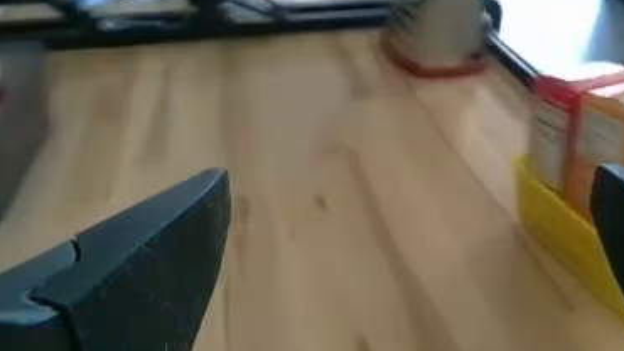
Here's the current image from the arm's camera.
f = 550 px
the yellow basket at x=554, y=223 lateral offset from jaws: 122 millimeters to the right
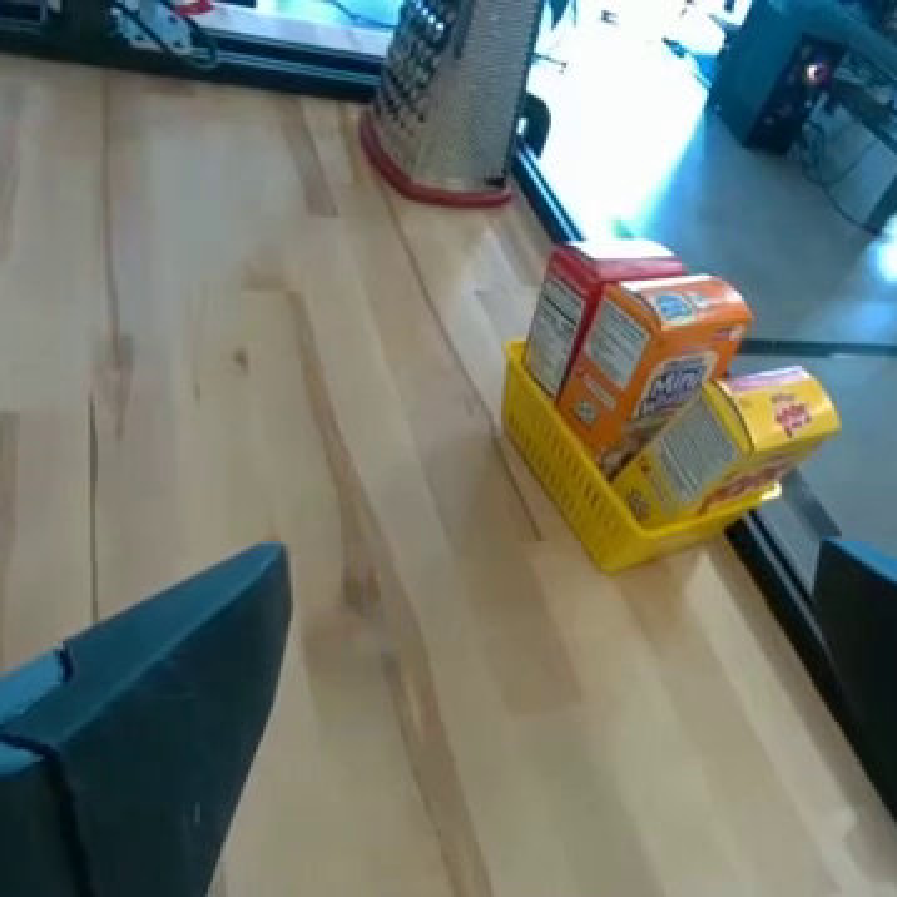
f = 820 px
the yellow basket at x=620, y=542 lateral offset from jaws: 56 millimeters to the right
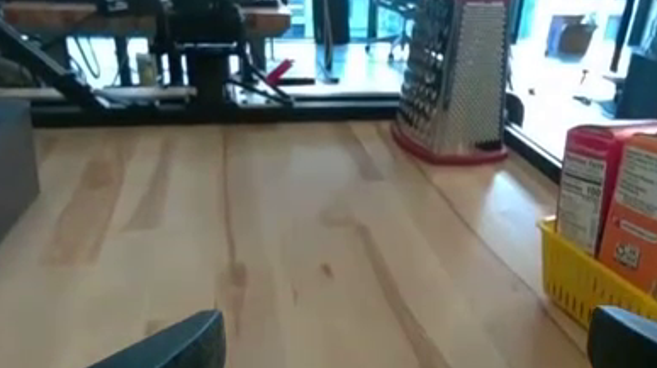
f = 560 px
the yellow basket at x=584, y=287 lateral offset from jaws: 132 millimeters to the right
